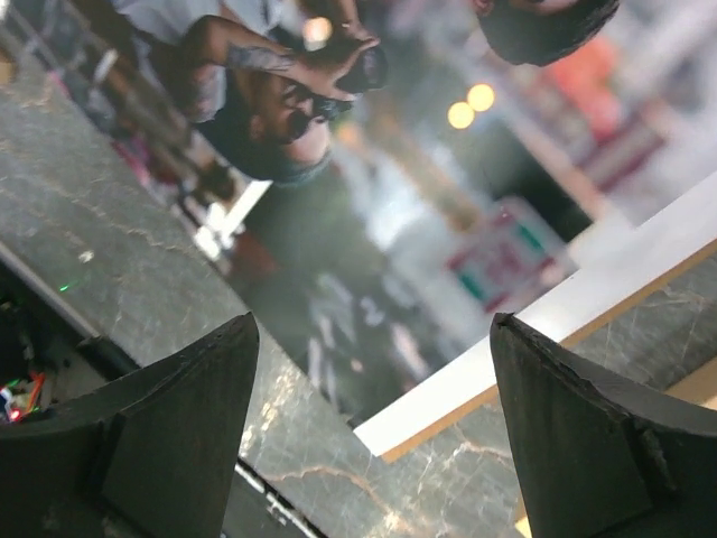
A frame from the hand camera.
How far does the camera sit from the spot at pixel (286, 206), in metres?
0.210 m.
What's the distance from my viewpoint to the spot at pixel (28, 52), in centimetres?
25.6 cm.
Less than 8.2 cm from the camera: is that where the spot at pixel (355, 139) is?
No.
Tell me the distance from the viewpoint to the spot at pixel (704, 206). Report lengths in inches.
5.7 in.
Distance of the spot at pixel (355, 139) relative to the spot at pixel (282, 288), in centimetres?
7.6 cm.
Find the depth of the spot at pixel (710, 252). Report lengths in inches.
5.8 in.
